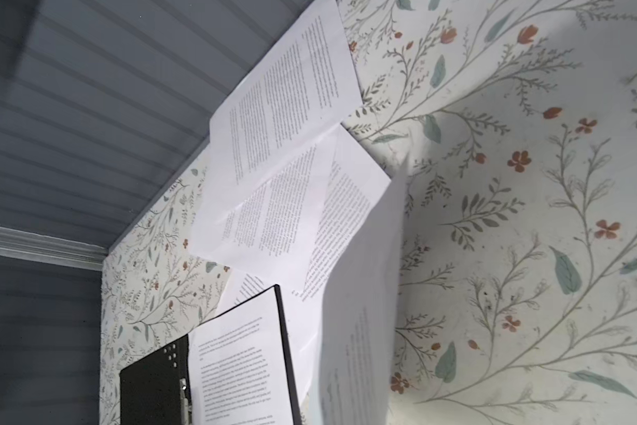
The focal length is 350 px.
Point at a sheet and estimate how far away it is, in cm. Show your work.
Pixel: (295, 96)
Endpoints: (201, 205), (347, 41)
Apparent size = √((347 - 201)² + (205 - 41)²) = 220 px
True size ≈ 33.6 cm
Depth = focal length × true size / apparent size = 350 × 33.6 / 220 = 53.5 cm
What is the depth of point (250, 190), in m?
0.531
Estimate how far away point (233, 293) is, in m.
0.519
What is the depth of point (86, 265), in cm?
92.8
